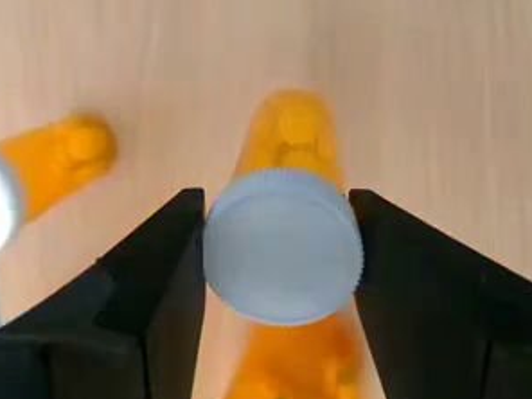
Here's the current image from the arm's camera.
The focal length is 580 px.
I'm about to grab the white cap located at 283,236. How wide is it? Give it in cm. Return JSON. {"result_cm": 2.3}
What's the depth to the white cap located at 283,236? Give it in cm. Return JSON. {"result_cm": 8.6}
